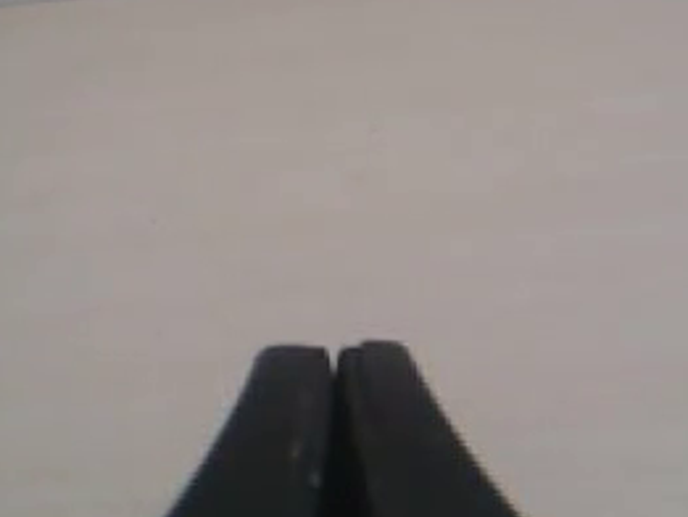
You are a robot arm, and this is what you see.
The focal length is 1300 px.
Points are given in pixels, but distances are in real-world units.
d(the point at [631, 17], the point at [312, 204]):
19.3 cm
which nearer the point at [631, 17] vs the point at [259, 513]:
the point at [259, 513]
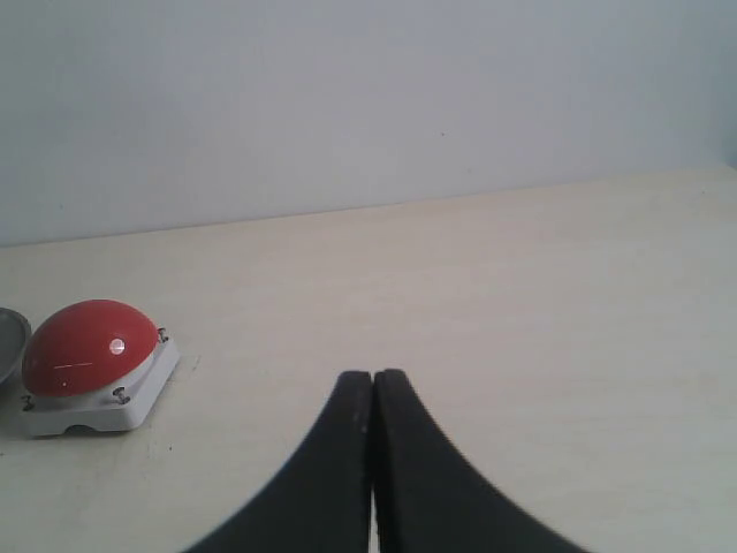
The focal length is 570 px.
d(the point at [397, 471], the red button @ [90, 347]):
36.3 cm
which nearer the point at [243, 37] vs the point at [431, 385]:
the point at [431, 385]
